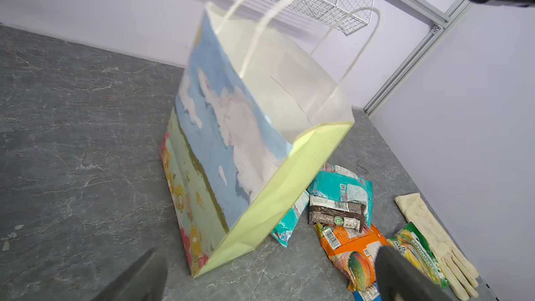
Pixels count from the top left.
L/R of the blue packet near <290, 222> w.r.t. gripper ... right
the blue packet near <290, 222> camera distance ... 16 in
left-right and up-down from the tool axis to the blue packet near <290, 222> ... right by 2 in, down by 9 in
